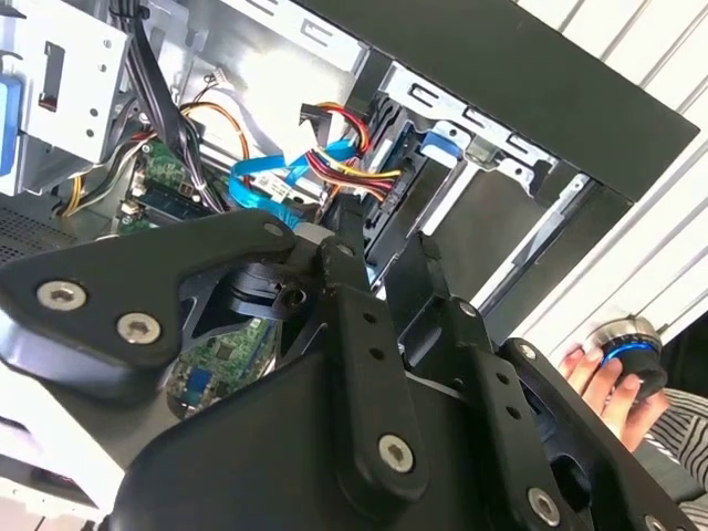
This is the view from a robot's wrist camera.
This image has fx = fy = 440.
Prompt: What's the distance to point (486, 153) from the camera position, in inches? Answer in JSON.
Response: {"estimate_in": 8.0}

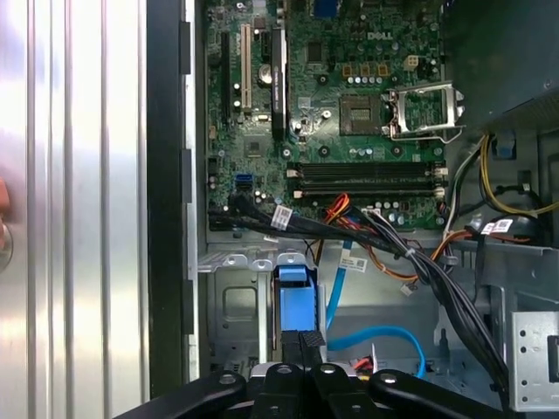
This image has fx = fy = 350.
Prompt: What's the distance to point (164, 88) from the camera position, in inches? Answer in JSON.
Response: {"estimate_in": 7.7}

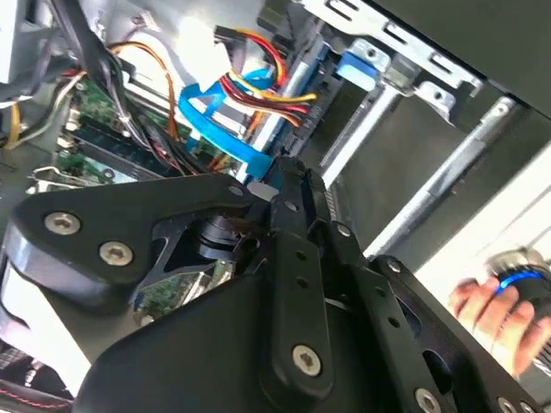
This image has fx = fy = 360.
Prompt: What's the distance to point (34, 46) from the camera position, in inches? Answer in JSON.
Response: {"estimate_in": 8.7}

